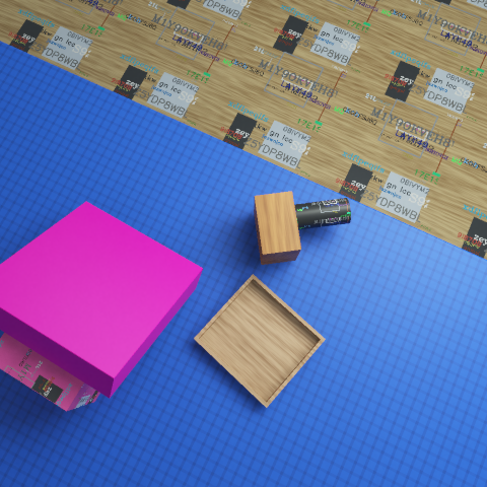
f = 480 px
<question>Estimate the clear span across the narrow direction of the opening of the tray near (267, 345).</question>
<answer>10.0 centimetres.</answer>
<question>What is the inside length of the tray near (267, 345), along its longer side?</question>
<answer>11.2 centimetres.</answer>
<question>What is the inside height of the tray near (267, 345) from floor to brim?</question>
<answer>1.2 centimetres.</answer>
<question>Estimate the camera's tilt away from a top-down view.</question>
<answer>13°.</answer>
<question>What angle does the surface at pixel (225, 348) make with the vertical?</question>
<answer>90°.</answer>
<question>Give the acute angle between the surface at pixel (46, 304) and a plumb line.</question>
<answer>53°.</answer>
